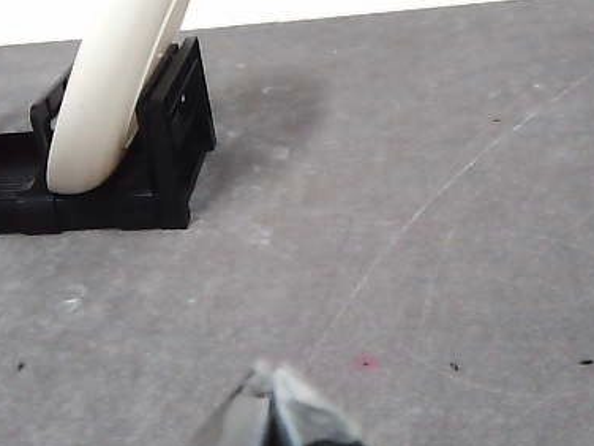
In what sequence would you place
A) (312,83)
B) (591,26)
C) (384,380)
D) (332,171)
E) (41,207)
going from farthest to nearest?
(591,26), (312,83), (332,171), (41,207), (384,380)

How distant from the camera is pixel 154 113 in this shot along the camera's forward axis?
386 mm

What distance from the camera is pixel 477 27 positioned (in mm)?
680

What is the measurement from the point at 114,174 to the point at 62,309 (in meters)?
0.094

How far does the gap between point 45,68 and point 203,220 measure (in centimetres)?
37.1

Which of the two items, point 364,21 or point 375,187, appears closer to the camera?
point 375,187

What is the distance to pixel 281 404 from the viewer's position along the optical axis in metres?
0.112

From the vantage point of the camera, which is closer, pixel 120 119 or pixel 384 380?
pixel 384 380

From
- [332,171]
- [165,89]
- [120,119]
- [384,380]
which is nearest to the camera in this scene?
[384,380]

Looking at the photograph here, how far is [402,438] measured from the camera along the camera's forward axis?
0.891 feet

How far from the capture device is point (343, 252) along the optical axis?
38.3 cm

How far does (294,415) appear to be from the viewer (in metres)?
0.107

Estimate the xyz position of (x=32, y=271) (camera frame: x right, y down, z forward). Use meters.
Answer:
(-0.149, 0.027, 0.396)

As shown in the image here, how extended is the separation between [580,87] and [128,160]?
0.336 metres

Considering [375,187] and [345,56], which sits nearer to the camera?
[375,187]

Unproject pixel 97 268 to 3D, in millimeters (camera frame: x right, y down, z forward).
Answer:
(-111, 25, 392)

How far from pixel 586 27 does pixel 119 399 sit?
539 millimetres

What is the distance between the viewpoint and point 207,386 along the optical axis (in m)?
0.305

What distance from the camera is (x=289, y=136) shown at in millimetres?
518

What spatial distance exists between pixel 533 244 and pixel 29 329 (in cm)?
26.0

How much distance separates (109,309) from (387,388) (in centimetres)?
15.0

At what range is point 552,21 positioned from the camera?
675 mm

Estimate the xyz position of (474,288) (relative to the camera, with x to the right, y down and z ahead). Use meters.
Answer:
(0.086, 0.032, 0.346)
